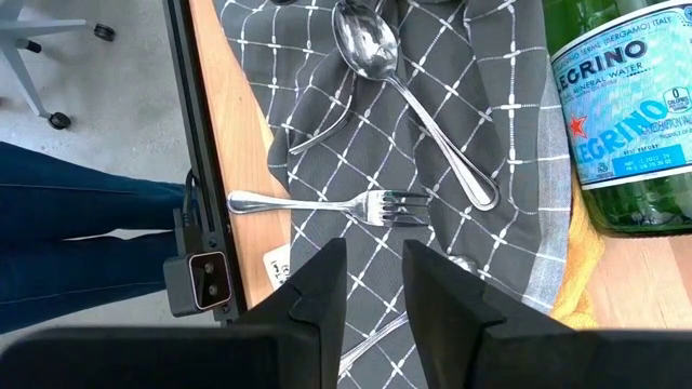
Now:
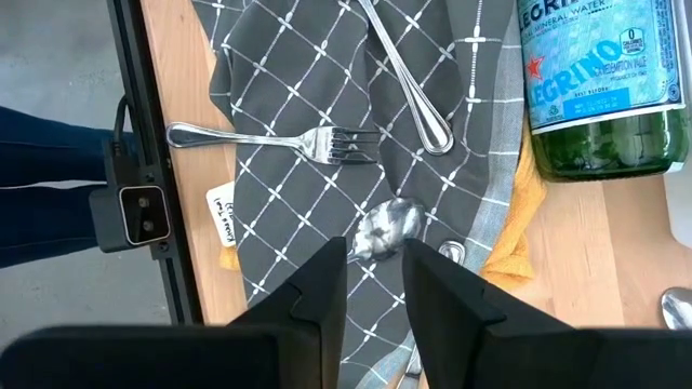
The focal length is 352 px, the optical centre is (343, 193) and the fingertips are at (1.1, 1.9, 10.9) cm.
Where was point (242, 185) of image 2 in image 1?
[297, 248]
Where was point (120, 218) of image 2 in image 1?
[190, 285]
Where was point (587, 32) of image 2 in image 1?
[628, 94]
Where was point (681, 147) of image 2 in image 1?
out of view
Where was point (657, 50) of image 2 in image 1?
out of view
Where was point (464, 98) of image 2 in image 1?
[505, 160]
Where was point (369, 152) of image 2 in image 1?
[419, 215]
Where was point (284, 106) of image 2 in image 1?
[335, 173]
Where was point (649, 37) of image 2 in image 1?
out of view
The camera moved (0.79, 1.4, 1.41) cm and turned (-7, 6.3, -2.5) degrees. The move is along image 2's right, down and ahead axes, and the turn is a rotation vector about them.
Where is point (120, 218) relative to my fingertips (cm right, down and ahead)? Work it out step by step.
Match in image 1: (190, 285)
Lens distortion: small
With the camera's turn undone = (190, 285) rotated by (7, -6.3, 2.5) degrees = (143, 236)
Parallax in x = 143 - 120 = 23 px
Pixels from centre = 143 - 343 = -200 px
Depth = (focal length × move right - pixels from centre × move ahead) / parallax = (352 × 0.79 - (-200) × 1.41) / 23 = (278.08 - (-282)) / 23 = 560.08 / 23 = 24.4 cm
Right of the camera ≈ -15.7 cm
Down from the camera ≈ 1.8 cm
Offset = (right, down, depth) - fingertips = (-15.7, 1.8, 24.4) - (1.1, 1.9, 10.9) = (-16.8, -0.1, 13.5) cm
Between the fingers? no
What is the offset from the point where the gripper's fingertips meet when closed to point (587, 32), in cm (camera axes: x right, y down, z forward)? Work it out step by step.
Match in image 1: (628, 94)
Lens distortion: small
With the camera's turn undone = (628, 94) rotated by (7, -6.3, 2.5) degrees = (583, 67)
Parallax in y = 67 - 32 = 35 px
Pixels from centre = 67 - 193 = -126 px
Depth = (focal length × move down - pixels from centre × move ahead) / parallax = (352 × 1.4 - (-126) × 1.41) / 35 = (492.8 - (-177.66)) / 35 = 670.46 / 35 = 19.2 cm
Right of the camera ≈ 13.6 cm
Down from the camera ≈ -8.9 cm
Offset = (right, down, depth) - fingertips = (13.6, -8.9, 19.2) - (1.1, 1.9, 10.9) = (12.5, -10.8, 8.3) cm
Between the fingers? no
